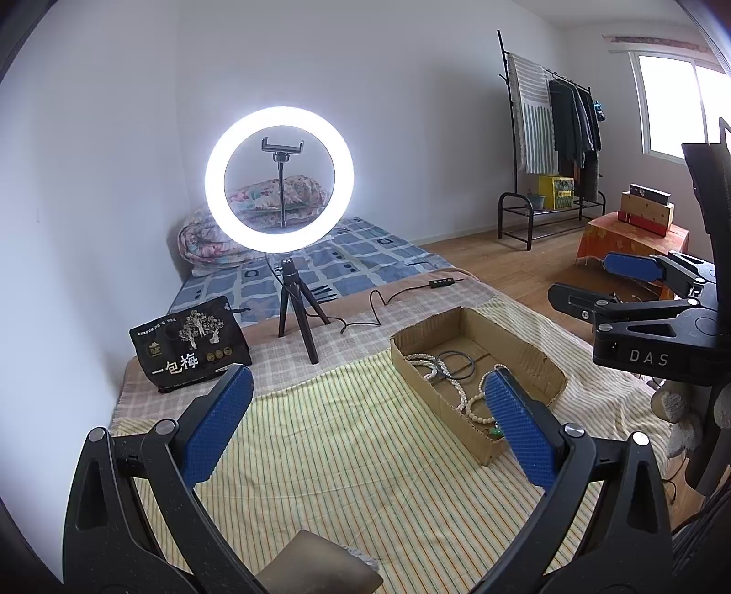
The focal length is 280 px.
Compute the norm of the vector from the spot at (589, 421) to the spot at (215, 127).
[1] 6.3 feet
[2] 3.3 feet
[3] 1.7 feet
[1] 6.3 feet
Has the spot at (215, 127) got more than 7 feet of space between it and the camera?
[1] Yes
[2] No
[2] No
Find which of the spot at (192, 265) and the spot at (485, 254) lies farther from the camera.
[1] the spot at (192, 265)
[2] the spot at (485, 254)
[2] the spot at (485, 254)
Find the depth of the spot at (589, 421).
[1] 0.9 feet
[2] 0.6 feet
[1] 0.9 feet
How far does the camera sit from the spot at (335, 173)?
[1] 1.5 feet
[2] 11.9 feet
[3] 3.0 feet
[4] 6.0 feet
[1] 1.5 feet
